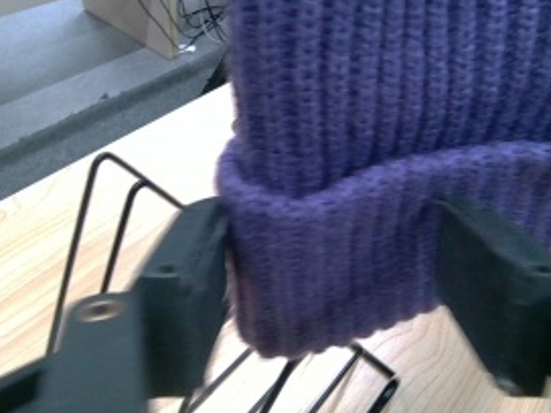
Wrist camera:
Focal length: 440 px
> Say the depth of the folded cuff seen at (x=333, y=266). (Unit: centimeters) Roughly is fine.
about 11 centimeters
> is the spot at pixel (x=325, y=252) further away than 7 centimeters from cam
yes
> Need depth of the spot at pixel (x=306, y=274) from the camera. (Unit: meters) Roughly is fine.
about 0.11 meters
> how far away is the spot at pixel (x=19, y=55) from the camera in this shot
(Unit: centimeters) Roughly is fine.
about 163 centimeters
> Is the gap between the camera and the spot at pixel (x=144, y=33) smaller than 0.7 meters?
no
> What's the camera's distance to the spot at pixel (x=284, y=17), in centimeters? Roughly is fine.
about 9 centimeters
